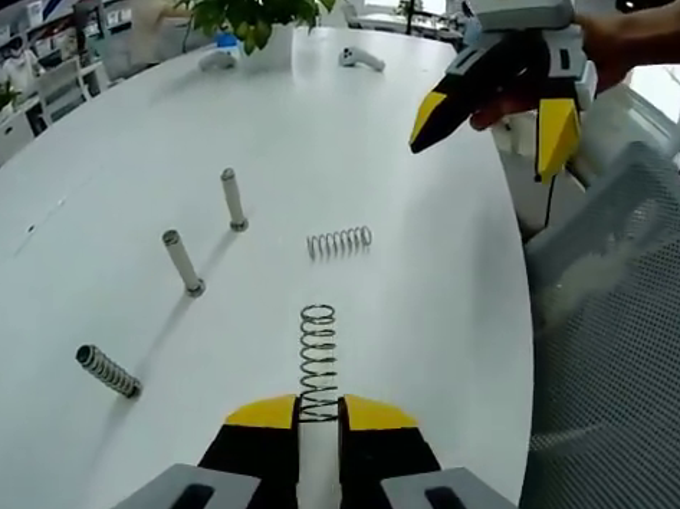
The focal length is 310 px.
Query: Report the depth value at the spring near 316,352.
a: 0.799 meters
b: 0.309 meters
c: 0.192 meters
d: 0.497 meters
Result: c: 0.192 meters
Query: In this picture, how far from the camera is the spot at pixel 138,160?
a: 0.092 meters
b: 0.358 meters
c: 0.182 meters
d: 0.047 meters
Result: b: 0.358 meters
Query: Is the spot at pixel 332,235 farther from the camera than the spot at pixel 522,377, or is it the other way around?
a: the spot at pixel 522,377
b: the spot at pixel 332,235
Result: b: the spot at pixel 332,235
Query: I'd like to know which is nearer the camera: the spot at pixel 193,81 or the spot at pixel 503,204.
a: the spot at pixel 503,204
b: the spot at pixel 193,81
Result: a: the spot at pixel 503,204
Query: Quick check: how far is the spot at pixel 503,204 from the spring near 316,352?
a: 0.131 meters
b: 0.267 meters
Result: b: 0.267 meters
